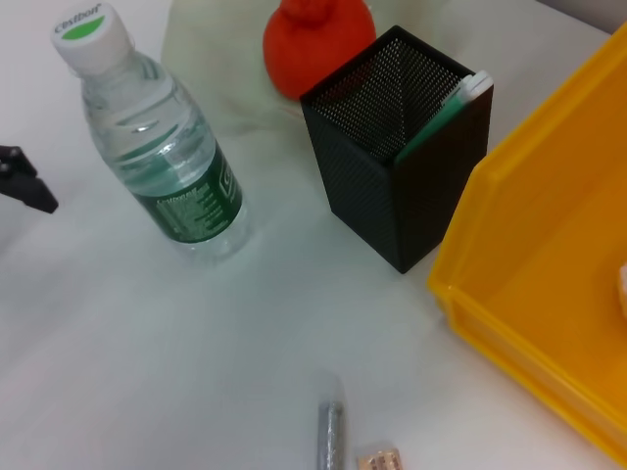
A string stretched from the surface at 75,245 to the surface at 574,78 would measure 34.4 centimeters.
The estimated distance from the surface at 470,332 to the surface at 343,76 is 15.3 centimeters.
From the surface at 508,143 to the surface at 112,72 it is 18.5 centimeters.
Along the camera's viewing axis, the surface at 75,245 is 43.5 centimeters out.
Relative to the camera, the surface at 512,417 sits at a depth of 32.0 centimeters.
